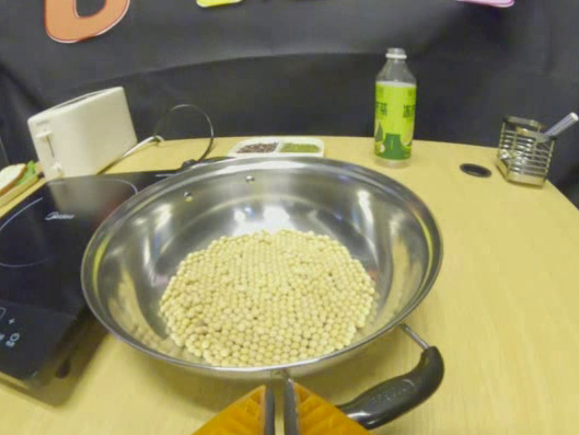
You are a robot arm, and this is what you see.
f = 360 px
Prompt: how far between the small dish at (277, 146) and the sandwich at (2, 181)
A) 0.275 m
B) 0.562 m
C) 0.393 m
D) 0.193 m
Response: B

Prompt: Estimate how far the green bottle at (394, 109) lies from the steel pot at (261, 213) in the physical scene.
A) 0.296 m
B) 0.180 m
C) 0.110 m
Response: A

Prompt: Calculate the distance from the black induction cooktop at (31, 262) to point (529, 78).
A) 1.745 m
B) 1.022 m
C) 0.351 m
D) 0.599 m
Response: B

